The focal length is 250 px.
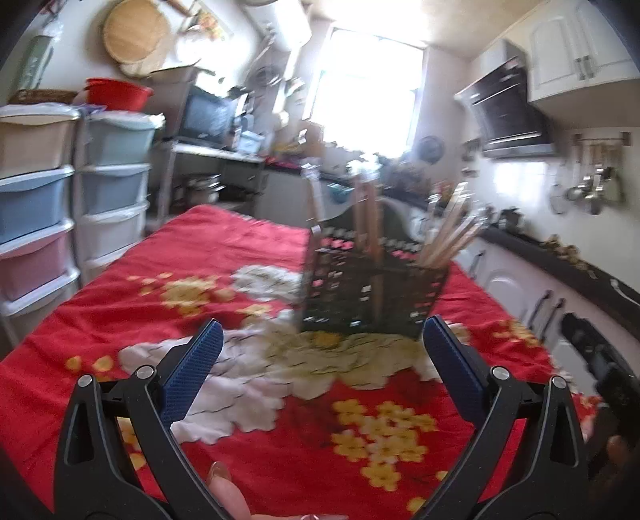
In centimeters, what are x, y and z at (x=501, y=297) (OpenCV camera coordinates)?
(59.0, 13.5, 63.1)

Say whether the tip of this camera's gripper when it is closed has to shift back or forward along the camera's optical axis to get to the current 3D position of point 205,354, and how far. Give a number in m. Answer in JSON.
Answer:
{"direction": "back", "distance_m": 0.043}

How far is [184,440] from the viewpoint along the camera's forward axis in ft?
0.365

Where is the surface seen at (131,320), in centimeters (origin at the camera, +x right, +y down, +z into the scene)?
(-20.3, 7.0, 20.3)

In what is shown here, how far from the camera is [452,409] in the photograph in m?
0.187

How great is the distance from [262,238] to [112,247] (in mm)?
624

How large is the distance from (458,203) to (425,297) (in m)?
0.123

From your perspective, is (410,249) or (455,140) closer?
(410,249)

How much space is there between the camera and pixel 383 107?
225.6 cm

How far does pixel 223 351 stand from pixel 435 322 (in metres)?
0.189

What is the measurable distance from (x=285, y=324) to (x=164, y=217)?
88.8 centimetres

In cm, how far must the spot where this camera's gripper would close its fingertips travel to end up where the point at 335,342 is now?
14.1

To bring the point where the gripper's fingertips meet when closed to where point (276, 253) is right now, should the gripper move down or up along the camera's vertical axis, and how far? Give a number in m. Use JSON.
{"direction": "up", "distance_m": 0.039}

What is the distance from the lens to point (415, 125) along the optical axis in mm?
2194

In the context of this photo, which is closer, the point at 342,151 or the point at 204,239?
the point at 204,239

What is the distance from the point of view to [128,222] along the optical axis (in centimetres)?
70.6

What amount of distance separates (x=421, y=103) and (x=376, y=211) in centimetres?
266.6

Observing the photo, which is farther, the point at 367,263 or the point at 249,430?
the point at 367,263

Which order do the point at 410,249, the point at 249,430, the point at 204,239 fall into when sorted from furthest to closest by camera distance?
the point at 204,239 → the point at 410,249 → the point at 249,430

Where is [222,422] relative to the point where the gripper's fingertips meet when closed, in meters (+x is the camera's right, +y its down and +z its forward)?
(-0.070, 0.088, 0.009)

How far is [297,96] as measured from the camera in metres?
2.192

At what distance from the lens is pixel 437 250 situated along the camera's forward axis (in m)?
0.275

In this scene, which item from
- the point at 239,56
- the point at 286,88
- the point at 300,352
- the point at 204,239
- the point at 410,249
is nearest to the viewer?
the point at 300,352

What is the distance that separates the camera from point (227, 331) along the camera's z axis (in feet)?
0.764

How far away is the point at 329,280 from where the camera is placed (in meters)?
0.255

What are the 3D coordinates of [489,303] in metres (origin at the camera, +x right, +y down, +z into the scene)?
(0.386, 0.109, 0.458)

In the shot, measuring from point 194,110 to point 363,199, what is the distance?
1.022 m
